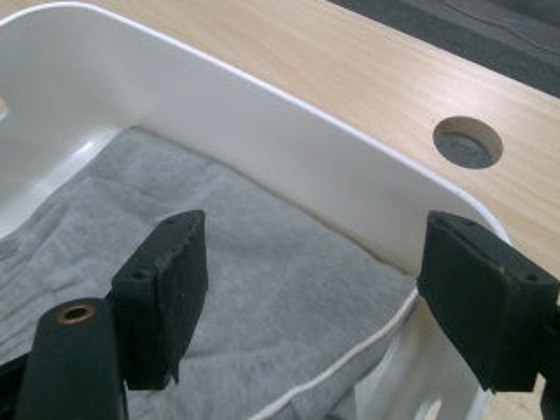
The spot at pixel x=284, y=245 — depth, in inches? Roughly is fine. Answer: About 7 in.
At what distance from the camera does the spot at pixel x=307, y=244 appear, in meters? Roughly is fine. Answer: About 0.18 m.
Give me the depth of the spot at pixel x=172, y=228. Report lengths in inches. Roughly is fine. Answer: About 4 in.
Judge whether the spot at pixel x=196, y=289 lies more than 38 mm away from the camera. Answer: Yes.
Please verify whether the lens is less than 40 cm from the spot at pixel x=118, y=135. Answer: Yes.
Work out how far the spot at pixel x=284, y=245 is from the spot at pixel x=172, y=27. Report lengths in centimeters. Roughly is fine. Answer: About 26 cm.
